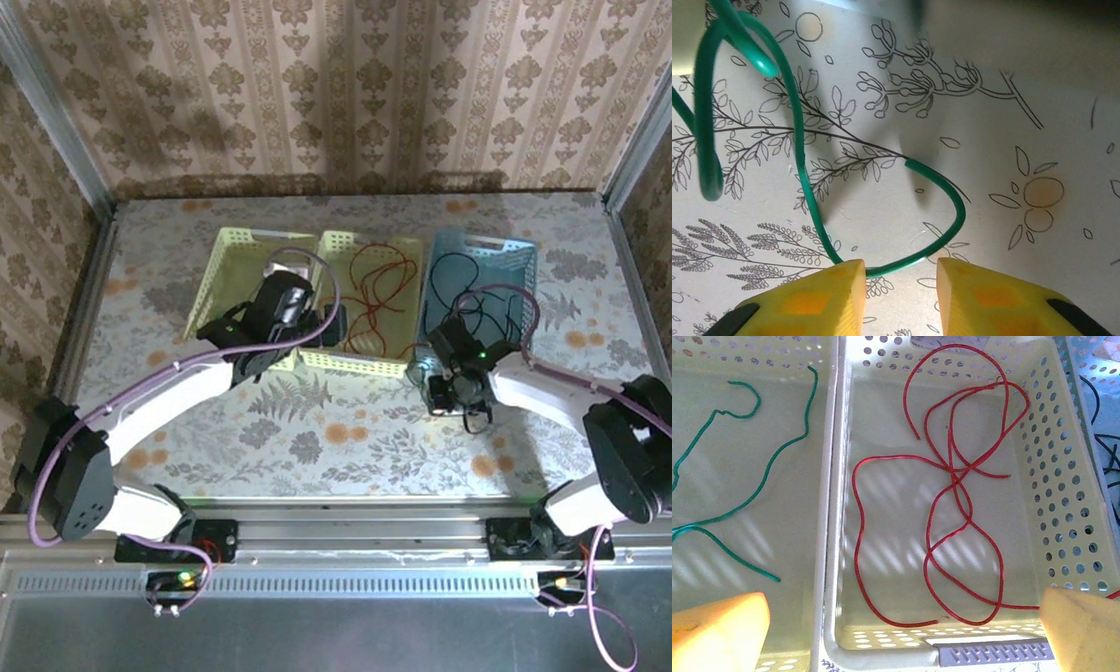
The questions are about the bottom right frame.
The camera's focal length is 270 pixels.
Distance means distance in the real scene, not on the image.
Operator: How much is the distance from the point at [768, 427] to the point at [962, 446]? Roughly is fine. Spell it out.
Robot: twenty centimetres
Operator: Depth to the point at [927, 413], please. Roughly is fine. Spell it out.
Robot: thirty-one centimetres
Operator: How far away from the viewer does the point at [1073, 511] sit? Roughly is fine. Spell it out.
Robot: twenty-three centimetres
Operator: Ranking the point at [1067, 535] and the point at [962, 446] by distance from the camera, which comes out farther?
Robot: the point at [962, 446]
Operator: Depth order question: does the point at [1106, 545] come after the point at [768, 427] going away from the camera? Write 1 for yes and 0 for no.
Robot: 0
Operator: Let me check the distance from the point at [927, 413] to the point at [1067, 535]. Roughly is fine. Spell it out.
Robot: nineteen centimetres
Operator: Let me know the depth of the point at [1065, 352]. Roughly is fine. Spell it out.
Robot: twenty-seven centimetres
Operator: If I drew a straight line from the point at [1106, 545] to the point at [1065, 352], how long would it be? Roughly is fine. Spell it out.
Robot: twenty centimetres
